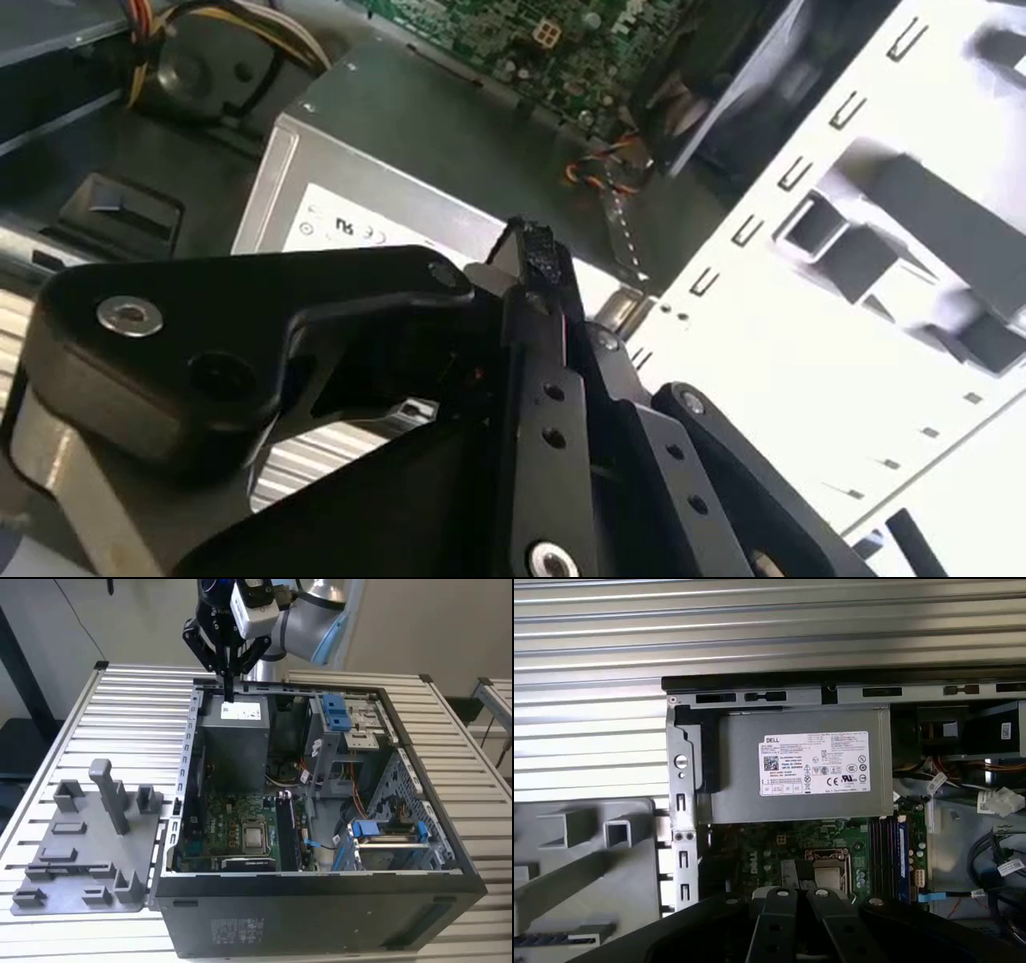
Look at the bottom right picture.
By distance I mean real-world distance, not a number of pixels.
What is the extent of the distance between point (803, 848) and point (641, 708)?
0.254 meters

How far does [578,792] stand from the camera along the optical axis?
14.91 inches

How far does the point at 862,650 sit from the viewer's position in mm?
371

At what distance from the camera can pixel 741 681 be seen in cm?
21.0

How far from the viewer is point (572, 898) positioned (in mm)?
374

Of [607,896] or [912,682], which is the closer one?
[912,682]

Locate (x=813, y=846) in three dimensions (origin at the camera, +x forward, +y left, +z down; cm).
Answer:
(36.9, -5.0, 8.4)

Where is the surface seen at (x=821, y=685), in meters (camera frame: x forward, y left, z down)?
(0.212, -0.034, -0.060)

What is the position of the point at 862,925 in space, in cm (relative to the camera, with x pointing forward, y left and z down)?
(9.0, -2.6, 4.3)

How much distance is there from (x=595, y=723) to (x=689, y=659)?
13.6 centimetres

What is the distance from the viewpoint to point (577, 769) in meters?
0.378

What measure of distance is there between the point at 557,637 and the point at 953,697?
426 mm

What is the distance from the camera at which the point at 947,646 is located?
0.370 m

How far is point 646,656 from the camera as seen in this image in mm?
373

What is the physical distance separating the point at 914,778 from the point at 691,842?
10.67 inches

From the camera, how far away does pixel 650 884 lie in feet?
1.238

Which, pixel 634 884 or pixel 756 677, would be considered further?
pixel 634 884

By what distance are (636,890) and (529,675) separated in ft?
0.947

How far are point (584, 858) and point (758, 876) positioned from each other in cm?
19.7

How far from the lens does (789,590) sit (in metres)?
0.368

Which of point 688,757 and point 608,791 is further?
point 608,791
